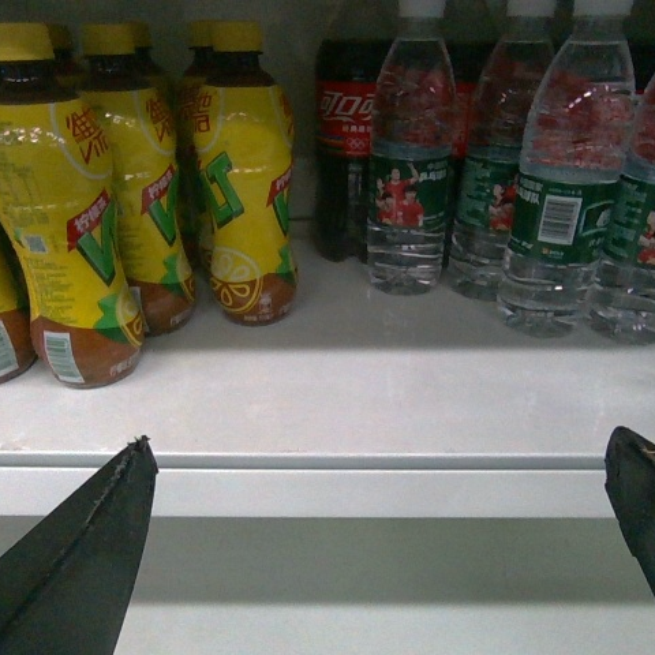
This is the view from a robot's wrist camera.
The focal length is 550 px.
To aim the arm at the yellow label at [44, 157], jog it 149mm to the left and 13mm up.
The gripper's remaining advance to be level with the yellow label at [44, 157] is 209mm.
